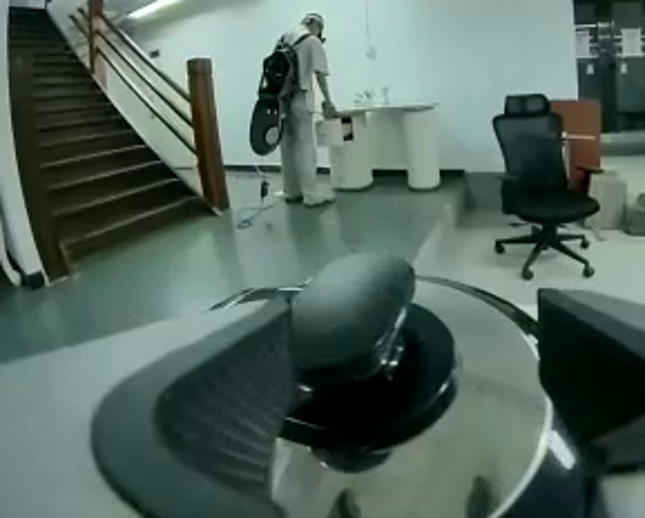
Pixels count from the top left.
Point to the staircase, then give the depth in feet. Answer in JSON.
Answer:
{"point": [97, 164], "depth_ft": 9.0}
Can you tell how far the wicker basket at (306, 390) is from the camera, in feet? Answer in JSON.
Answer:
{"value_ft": null}
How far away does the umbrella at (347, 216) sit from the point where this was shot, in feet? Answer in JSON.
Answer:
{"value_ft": null}
